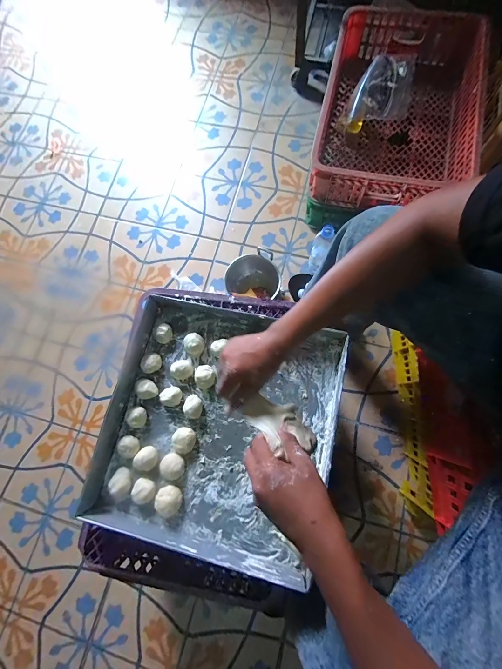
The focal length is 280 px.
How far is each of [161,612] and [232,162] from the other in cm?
148.1

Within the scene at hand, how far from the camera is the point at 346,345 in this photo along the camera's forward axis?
1.792 feet

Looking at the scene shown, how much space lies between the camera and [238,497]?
56.1cm

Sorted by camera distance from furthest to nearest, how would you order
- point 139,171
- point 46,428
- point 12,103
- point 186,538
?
point 12,103, point 139,171, point 46,428, point 186,538

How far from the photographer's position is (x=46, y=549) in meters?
0.84

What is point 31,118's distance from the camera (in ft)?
4.13

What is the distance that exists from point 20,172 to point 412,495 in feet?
6.00

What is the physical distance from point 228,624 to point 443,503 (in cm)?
64.1

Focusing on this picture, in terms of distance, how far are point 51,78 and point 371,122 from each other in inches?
58.41

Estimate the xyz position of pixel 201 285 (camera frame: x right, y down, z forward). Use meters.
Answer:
(-0.166, -0.168, 0.956)

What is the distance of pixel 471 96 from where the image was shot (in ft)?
2.55

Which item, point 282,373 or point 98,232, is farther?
point 98,232

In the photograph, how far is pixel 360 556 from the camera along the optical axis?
762mm

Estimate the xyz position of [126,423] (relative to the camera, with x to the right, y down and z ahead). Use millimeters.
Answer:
(-265, 192, 614)

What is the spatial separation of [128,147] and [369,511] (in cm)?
161.5

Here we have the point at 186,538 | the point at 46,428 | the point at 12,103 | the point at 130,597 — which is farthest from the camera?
the point at 12,103

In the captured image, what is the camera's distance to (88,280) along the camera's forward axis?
3.310 feet

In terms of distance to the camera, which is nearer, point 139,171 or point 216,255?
point 216,255

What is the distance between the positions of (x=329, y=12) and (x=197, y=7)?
713mm

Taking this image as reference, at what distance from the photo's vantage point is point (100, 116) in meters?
1.21

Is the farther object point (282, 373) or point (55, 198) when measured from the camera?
point (55, 198)

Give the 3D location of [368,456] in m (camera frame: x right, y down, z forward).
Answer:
(0.350, 0.360, 0.814)

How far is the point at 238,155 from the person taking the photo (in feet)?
3.55
